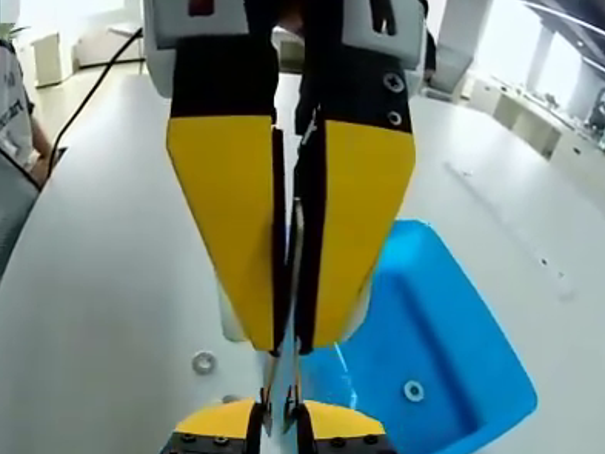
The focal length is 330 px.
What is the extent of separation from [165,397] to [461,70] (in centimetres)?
250.5

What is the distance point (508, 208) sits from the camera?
0.435m

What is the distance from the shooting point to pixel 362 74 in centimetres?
6.7

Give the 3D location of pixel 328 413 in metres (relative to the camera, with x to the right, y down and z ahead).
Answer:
(0.009, 0.056, 0.087)

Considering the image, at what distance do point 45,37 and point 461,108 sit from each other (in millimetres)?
4115

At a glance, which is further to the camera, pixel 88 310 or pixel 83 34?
pixel 83 34

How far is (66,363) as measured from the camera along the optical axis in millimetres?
153

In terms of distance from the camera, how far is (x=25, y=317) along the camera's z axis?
166 mm

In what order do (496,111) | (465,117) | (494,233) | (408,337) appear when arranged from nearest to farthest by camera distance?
1. (408,337)
2. (494,233)
3. (465,117)
4. (496,111)

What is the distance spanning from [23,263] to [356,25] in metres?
0.292

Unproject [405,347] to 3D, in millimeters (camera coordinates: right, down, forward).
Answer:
(75, 84, 214)

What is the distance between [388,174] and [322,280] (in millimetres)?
25

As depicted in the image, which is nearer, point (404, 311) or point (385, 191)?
point (385, 191)

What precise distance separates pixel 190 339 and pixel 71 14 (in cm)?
470.1

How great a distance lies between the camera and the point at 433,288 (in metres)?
0.230

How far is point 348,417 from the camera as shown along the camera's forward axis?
0.084m

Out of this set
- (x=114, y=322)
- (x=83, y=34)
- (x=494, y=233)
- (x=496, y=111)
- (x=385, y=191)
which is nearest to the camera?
(x=385, y=191)

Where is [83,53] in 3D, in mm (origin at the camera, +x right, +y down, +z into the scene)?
(-2779, -2374, 3106)

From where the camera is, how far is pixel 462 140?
2.110ft

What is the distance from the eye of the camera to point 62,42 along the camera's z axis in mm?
2626

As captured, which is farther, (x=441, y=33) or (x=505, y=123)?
(x=441, y=33)

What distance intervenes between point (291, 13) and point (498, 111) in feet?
10.653

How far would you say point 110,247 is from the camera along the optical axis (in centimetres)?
23.7
